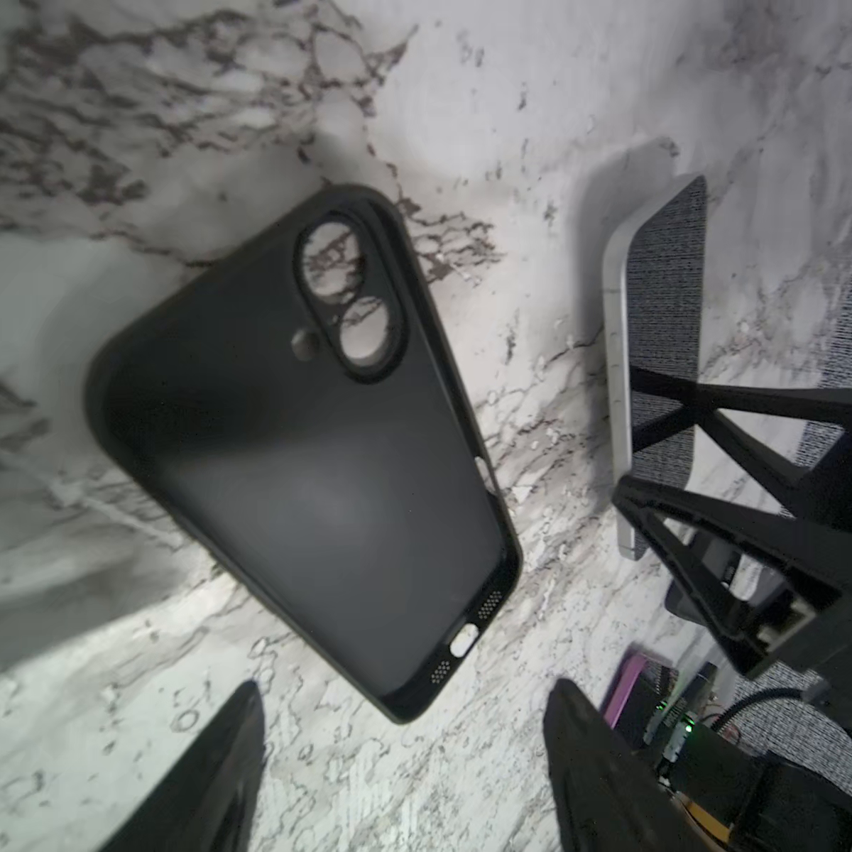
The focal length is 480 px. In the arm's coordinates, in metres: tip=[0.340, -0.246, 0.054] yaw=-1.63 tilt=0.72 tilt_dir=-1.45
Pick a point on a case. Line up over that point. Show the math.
Case: pixel (305, 456)
Where the gripper would land: (281, 594)
Gap right in the image ≈ 0.009 m
Gap up in the image ≈ 0.035 m
Image right, in the arm's axes = (cos(yaw), sin(yaw)) = (cos(-1.63), sin(-1.63)) = (-0.059, -0.998)
Image up, in the arm's axes = (-sin(yaw), cos(yaw)) = (0.998, -0.059)
Move = gap right · image right + gap up · image up = 0.009 · (-0.059, -0.998) + 0.035 · (0.998, -0.059) = (0.034, -0.011) m
Target = tip + move = (0.340, -0.246) + (0.034, -0.011) = (0.374, -0.257) m
Distance to move = √(0.034² + (-0.011)²) = 0.036 m
Lined up already (within 0.02 m)? 0.036 ≥ 0.02, so no
